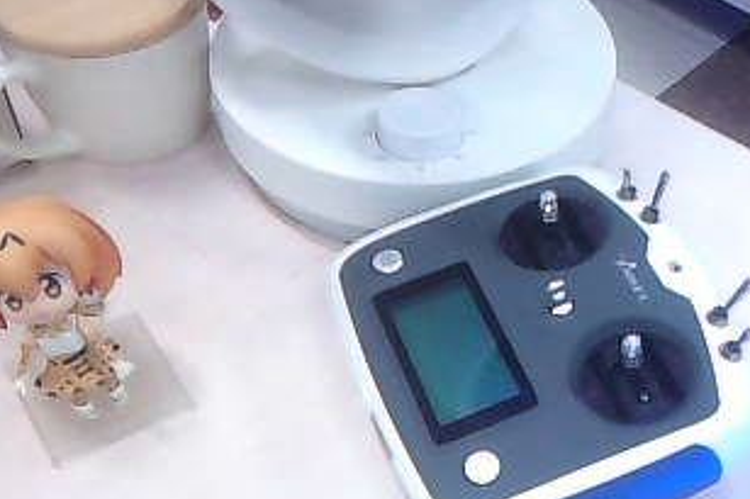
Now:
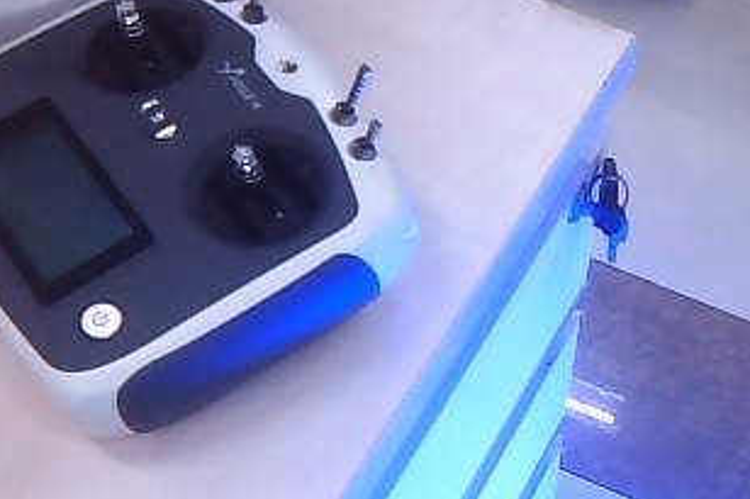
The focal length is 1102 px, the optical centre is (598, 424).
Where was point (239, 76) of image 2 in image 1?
[631, 269]
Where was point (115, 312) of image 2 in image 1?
[495, 462]
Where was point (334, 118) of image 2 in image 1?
[710, 319]
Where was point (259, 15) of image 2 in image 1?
[654, 217]
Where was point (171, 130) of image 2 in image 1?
[566, 308]
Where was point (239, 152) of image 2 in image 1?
[629, 340]
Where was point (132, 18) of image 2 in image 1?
[551, 206]
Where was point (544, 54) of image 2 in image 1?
out of view
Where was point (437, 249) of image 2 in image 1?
out of view
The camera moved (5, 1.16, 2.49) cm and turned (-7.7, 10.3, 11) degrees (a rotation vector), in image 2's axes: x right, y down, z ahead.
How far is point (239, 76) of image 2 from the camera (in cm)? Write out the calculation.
Same point in image 1: (631, 269)
Lens distortion: small
Without the rotation = (631, 269) rotated by (7.7, -10.3, -11) degrees = (384, 127)
Shift in x = 384 − 239 = 145 px
Pixels from centre = 384 − 598 = -214 px
Depth = (focal length × move right − pixels from centre × move ahead) ÷ shift = (1102 × 5 − (-214) × 2.49) ÷ 145 = (5510 − (-532.86)) ÷ 145 = 6042.86 ÷ 145 = 41.7 cm
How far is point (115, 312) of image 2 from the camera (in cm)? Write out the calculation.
Same point in image 1: (495, 462)
Lens distortion: small
Without the rotation = (495, 462) rotated by (7.7, -10.3, -11) degrees = (285, 352)
Shift in x = 285 − 115 = 170 px
Pixels from centre = 285 − 598 = -313 px
Depth = (focal length × move right − pixels from centre × move ahead) ÷ shift = (1102 × 5 − (-313) × 2.49) ÷ 170 = (5510 − (-779.37)) ÷ 170 = 6289.37 ÷ 170 = 37.0 cm
